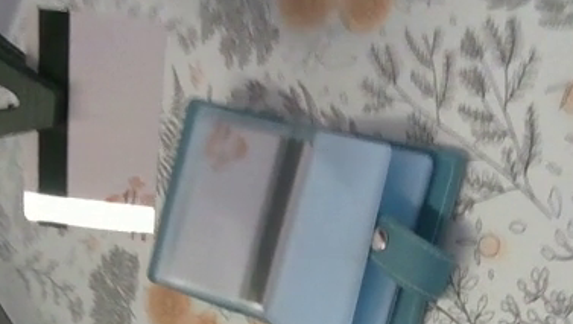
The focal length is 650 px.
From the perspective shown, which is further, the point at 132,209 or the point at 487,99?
the point at 487,99

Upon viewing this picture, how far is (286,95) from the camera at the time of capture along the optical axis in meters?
0.36

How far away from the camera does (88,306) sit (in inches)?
17.44

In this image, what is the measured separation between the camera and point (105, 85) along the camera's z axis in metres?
0.25

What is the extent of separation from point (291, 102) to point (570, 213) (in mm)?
158

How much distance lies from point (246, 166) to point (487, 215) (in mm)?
123

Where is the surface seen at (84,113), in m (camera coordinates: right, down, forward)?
(-0.077, -0.018, 0.248)

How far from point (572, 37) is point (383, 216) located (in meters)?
0.10

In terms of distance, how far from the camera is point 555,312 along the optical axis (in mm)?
243

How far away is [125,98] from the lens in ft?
0.81

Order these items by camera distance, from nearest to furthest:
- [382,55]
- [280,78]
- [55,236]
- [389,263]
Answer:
[389,263], [382,55], [280,78], [55,236]

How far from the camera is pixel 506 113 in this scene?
0.27m

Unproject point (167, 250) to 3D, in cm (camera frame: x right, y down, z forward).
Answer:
(-6.2, 4.6, 33.8)

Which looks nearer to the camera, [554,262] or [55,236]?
[554,262]

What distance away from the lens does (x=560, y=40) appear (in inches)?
10.38

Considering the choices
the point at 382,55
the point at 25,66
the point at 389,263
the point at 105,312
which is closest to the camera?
the point at 25,66

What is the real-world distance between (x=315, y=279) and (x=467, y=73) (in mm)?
113

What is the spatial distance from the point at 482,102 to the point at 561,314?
0.302 ft

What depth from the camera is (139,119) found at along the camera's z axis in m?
0.25

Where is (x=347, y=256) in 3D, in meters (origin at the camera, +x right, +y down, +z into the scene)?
(0.026, 0.041, 0.284)

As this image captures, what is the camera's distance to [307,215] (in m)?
0.31

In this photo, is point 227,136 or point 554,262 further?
point 227,136

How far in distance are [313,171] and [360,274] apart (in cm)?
6.1
